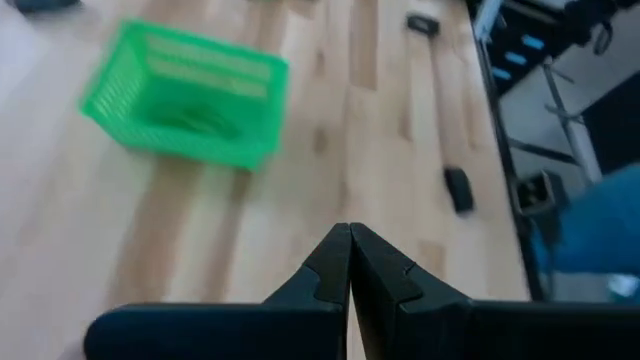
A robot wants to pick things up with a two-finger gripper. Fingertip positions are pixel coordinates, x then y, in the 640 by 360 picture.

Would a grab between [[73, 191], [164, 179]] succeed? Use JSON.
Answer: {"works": false, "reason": "misses"}

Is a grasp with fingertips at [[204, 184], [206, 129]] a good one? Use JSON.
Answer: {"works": true}

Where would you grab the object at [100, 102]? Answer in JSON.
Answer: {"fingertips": [[170, 121], [171, 176]]}

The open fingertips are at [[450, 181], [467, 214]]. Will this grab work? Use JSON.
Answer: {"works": false, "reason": "finger_hits_object"}

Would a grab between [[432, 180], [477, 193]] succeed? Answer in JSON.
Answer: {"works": true}

